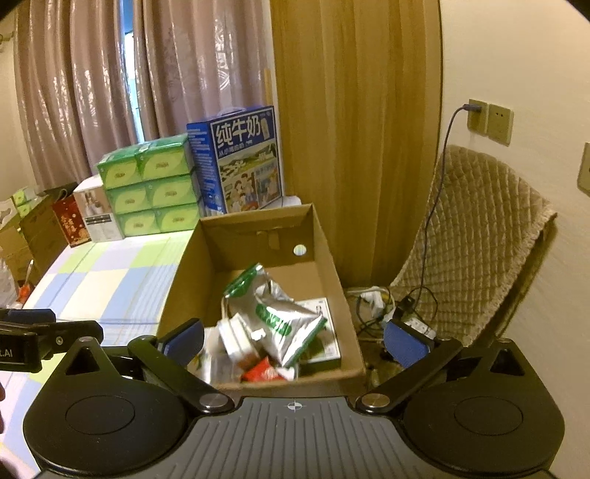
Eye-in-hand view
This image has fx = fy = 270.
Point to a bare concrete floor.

I don't see any bare concrete floor in this image.

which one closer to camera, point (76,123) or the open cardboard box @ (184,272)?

In the depth comparison of point (76,123) and the open cardboard box @ (184,272), the closer one is the open cardboard box @ (184,272).

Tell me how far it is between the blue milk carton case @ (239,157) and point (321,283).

The blue milk carton case @ (239,157) and point (321,283) are 36.7 centimetres apart.

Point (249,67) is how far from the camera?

Seen from the camera, point (249,67) lies at a depth of 124.7 centimetres.

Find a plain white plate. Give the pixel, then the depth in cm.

This image doesn't seem to have a plain white plate in it.

